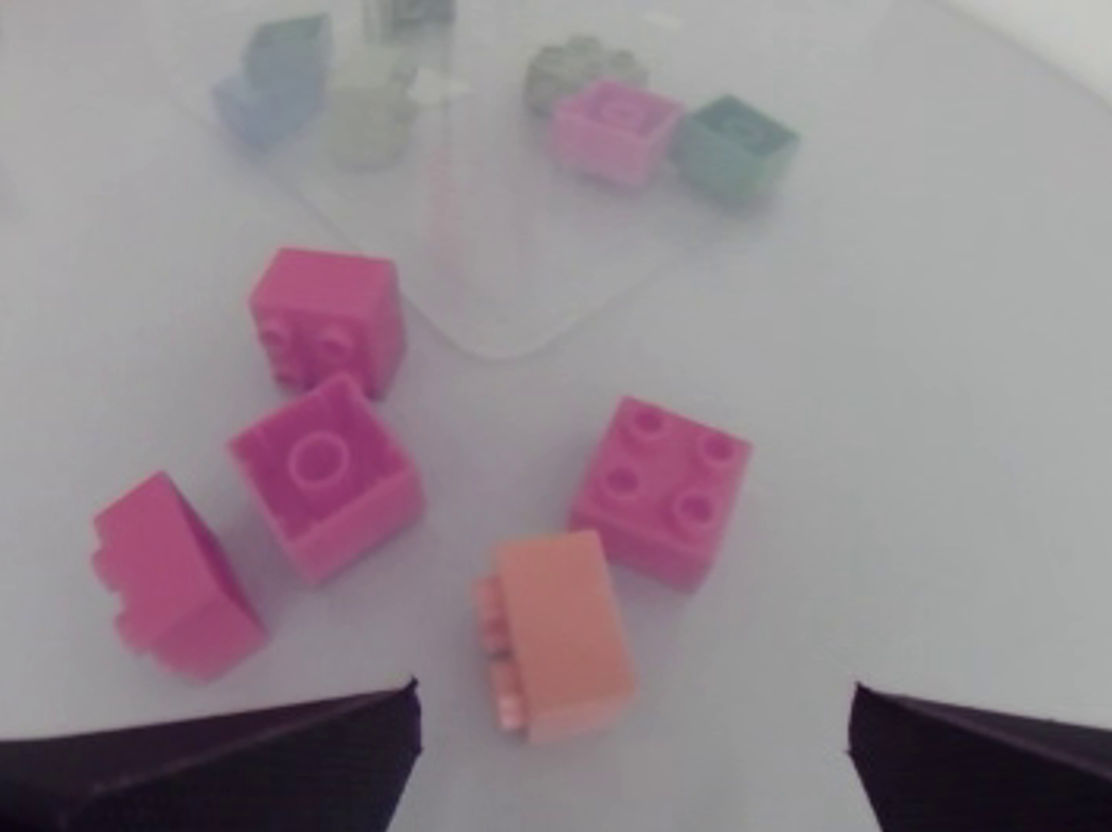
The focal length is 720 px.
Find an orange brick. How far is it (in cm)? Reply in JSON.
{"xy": [557, 632], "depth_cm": 11.9}
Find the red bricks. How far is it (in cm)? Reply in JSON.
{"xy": [325, 475], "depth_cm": 14.1}
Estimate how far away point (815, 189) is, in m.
0.237
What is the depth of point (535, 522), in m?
0.161
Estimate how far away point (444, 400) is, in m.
0.171
